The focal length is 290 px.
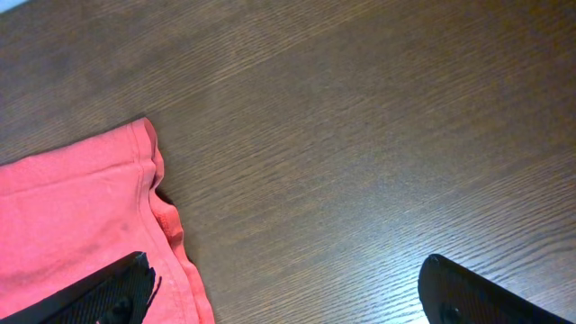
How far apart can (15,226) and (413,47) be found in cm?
39.9

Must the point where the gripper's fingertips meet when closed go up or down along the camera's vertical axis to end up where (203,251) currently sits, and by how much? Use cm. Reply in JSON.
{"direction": "down", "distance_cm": 4.8}

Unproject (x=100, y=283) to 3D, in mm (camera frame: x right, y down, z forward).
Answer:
(-45, 30, 70)

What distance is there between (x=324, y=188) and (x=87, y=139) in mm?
222

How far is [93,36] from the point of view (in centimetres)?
26.8

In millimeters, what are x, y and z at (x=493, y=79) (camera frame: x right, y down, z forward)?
(187, -73, 259)

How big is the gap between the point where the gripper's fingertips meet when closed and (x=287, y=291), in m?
0.189

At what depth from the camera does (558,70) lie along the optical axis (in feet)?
0.845

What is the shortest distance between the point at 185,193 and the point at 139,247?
0.064 m

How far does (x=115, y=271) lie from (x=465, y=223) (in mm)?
278

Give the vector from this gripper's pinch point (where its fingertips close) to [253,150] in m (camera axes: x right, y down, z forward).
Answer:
(-0.029, -0.044, 0.170)

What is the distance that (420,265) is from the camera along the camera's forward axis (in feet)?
0.857

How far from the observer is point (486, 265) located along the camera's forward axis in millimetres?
260

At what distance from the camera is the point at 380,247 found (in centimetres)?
26.2

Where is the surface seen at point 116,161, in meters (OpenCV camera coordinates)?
(-0.154, 0.000, 0.266)

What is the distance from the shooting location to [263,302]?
26.5 centimetres

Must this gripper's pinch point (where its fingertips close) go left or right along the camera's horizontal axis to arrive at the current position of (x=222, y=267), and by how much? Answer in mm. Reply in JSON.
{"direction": "left", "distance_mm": 57}

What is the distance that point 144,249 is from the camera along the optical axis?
26.5 cm

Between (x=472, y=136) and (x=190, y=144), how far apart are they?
0.255 metres

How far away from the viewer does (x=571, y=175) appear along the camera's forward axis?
0.257 metres

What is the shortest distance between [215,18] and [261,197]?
0.169 meters

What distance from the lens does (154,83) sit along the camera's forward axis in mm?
266
